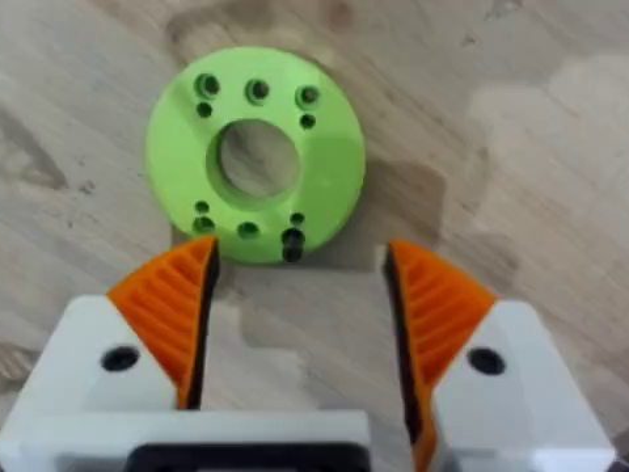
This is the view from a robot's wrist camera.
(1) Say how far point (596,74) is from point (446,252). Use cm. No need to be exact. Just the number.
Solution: 9
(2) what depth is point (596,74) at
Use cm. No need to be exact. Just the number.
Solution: 20
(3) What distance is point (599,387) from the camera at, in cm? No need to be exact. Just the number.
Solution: 26
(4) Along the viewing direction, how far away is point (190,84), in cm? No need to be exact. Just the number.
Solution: 18
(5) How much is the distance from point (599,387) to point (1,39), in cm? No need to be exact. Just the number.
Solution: 33
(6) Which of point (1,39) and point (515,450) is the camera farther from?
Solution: point (1,39)
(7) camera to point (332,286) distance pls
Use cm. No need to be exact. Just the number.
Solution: 23
